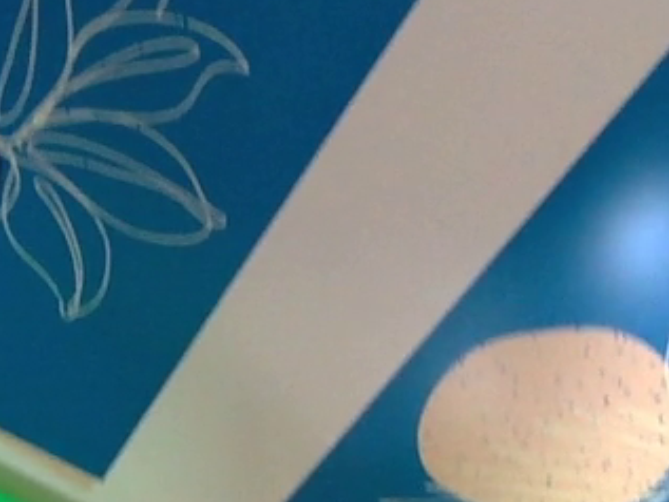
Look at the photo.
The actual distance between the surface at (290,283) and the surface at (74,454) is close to 22.4 centimeters.
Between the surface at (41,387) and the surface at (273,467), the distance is 17.6 centimeters.
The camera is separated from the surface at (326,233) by 50.6 centimeters.
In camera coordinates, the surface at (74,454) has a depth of 59.7 centimeters.
